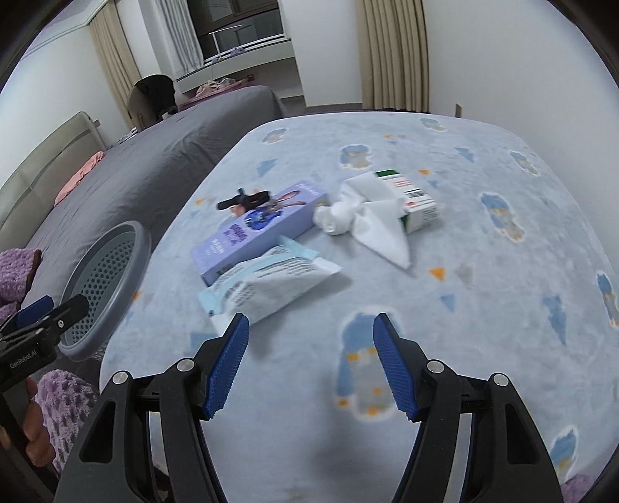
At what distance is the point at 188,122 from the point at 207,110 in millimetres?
122

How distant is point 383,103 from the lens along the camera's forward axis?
1515 mm

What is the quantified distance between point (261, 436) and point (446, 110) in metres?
1.672

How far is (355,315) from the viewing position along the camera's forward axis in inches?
7.32

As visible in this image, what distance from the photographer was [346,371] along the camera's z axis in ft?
0.524

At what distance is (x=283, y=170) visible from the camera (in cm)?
34.6

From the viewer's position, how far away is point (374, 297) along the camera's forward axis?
0.631ft

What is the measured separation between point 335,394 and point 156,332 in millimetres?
189

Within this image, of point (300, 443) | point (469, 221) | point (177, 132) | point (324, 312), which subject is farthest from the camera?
point (177, 132)

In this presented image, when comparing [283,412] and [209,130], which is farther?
[209,130]

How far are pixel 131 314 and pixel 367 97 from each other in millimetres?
2002

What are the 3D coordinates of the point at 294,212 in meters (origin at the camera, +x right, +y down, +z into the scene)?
(-0.017, -0.050, 0.227)

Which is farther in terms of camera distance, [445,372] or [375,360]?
[375,360]

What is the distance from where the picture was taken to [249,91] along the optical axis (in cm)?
89.7

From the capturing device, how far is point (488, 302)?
6.48 inches

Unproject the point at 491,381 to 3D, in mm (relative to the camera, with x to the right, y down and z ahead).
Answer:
(65, 43, 60)

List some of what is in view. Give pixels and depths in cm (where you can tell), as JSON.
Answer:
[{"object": "grey mesh wastebasket", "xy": [105, 286]}, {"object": "blue blanket", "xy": [484, 271], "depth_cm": 18.3}, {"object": "purple box", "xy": [255, 232], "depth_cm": 21.8}]

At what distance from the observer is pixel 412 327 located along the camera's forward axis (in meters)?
0.170
